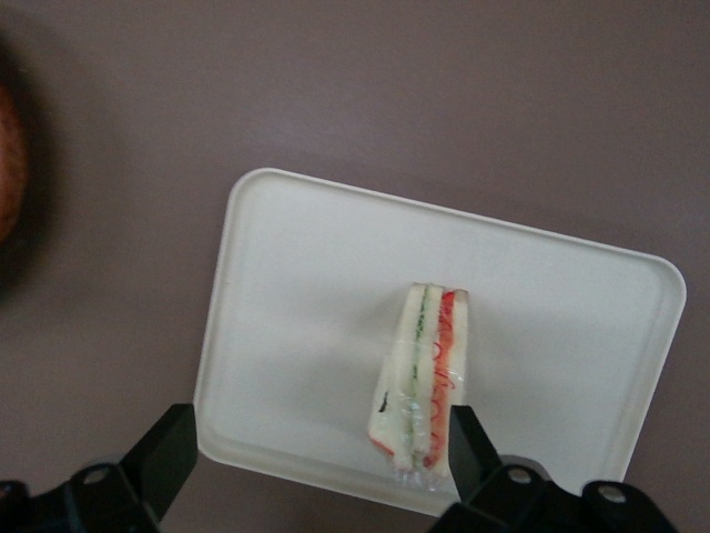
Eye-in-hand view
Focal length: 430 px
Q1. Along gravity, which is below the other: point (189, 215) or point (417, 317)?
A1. Point (189, 215).

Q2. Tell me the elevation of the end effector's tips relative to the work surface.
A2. 0.206 meters.

